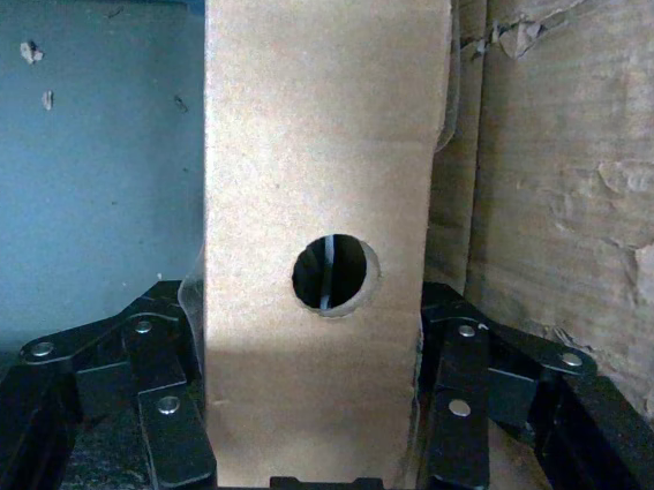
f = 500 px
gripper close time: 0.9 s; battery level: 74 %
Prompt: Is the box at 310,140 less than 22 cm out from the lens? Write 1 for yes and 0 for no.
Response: 1

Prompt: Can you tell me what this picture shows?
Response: A black two-fingered gripper is positioned around a brown cardboard piece with a hole in it, with a blue-grey surface on the left and worn cardboard on the right.

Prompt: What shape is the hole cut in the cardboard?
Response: Round

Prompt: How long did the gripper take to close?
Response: The gripper took 0.9 s to close.

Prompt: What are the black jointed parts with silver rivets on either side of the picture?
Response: Gripper fingers

